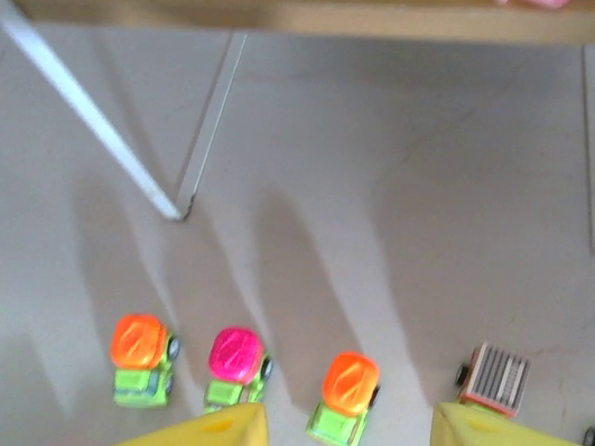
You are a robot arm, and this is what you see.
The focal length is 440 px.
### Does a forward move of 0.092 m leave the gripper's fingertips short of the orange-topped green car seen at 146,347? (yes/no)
Yes

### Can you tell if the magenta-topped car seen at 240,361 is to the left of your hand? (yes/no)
Yes

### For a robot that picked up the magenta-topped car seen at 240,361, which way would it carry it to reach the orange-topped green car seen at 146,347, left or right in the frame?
Left

